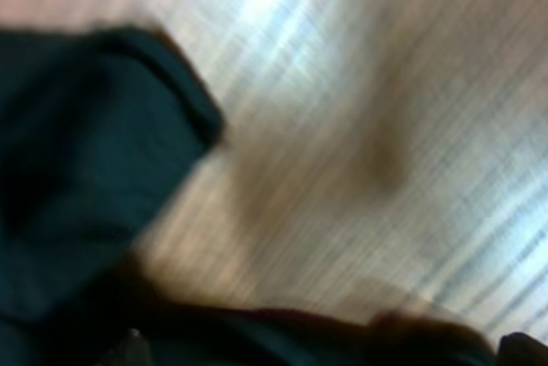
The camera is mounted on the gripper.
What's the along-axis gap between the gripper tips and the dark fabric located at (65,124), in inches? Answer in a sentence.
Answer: Only counting the approach direction, the dark fabric located at (65,124) is forward of the fingertip plane by 2.5 in.
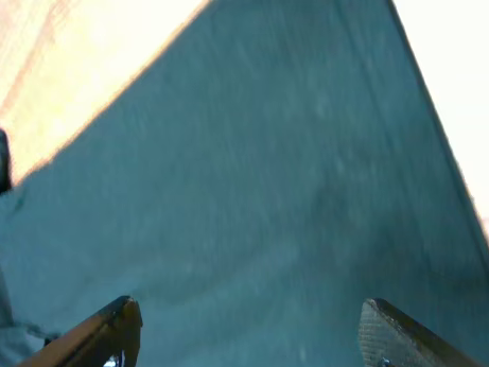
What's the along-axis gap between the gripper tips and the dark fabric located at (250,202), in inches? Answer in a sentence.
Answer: Only counting the approach direction, the dark fabric located at (250,202) is forward of the fingertip plane by 3.9 in.
